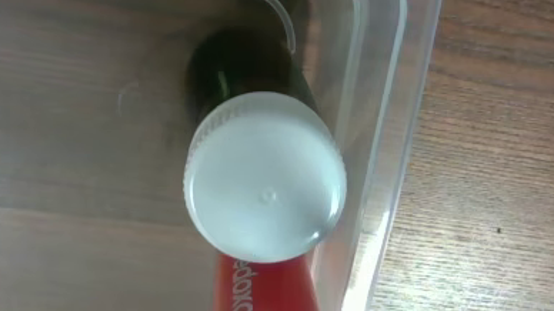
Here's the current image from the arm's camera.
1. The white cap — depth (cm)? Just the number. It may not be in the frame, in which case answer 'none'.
8.0
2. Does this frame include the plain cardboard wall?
Nope.
